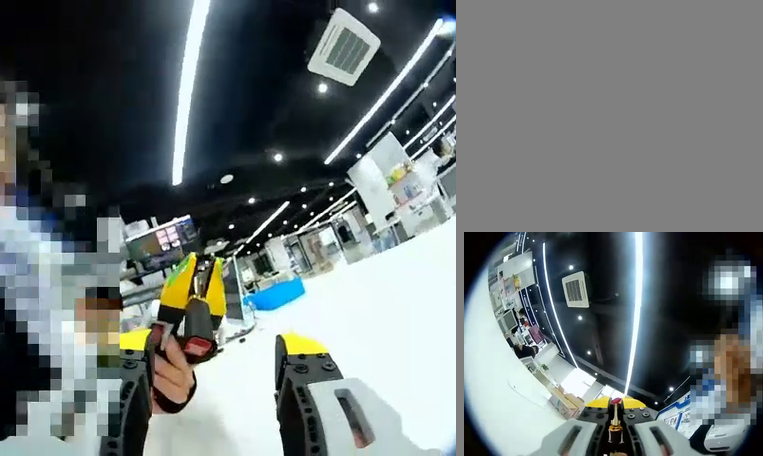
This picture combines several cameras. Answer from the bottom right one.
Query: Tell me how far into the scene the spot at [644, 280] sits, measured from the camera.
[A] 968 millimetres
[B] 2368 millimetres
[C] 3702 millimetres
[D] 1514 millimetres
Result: [D] 1514 millimetres
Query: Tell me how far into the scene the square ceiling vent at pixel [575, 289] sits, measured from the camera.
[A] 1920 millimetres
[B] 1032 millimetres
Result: [A] 1920 millimetres
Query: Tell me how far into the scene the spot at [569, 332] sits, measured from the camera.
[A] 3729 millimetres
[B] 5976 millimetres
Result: [A] 3729 millimetres
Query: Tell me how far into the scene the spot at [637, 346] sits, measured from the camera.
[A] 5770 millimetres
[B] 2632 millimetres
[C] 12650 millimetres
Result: [B] 2632 millimetres
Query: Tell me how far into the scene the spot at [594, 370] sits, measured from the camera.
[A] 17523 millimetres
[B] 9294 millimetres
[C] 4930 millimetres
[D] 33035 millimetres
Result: [C] 4930 millimetres
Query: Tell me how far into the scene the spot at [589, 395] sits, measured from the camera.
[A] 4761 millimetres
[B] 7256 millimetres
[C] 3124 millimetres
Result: [A] 4761 millimetres
